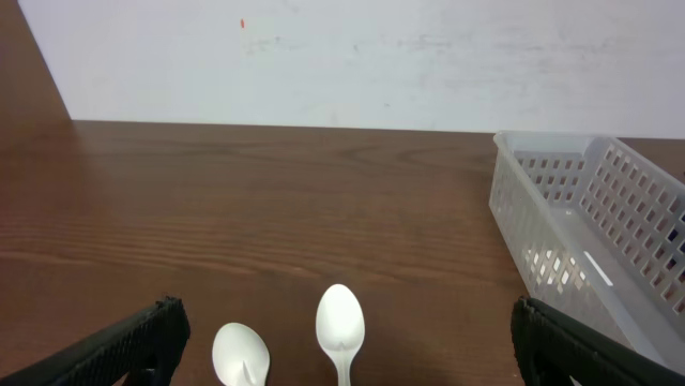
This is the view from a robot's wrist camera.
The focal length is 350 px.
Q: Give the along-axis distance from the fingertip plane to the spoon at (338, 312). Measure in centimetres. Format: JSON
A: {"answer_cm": 13}
